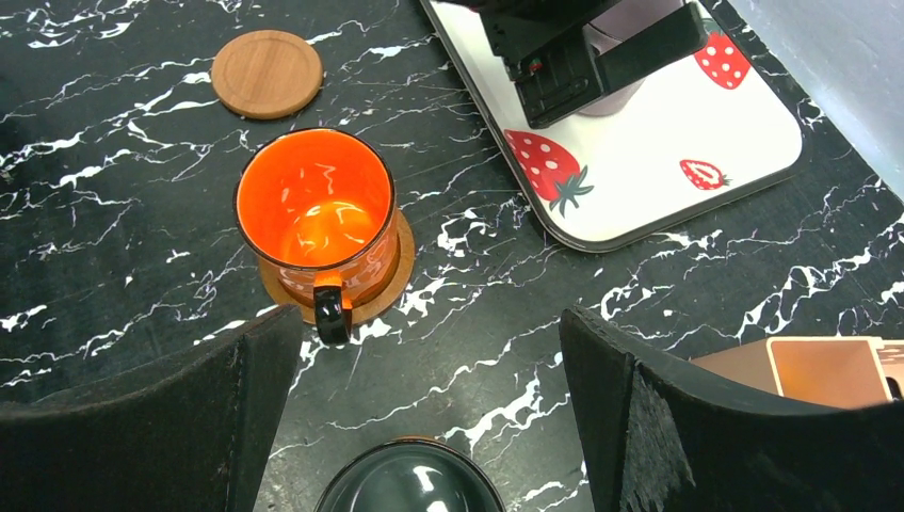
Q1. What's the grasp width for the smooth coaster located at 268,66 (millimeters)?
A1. 90 millimeters

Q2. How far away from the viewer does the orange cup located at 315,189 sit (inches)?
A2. 12.2 inches

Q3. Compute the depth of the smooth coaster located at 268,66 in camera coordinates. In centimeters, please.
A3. 38.7 centimeters

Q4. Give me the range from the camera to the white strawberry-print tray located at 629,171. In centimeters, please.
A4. 38.4 centimeters

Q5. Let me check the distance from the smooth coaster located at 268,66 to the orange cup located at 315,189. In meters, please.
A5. 0.152 meters

